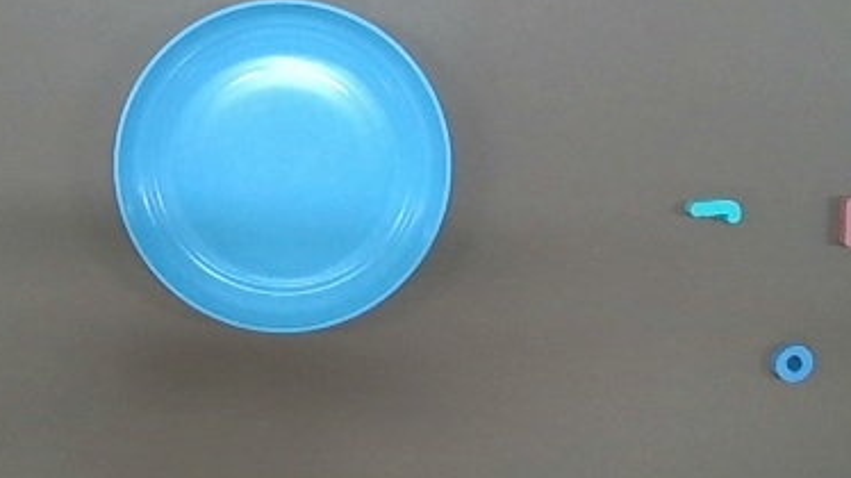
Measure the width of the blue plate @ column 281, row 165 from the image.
7.8 in
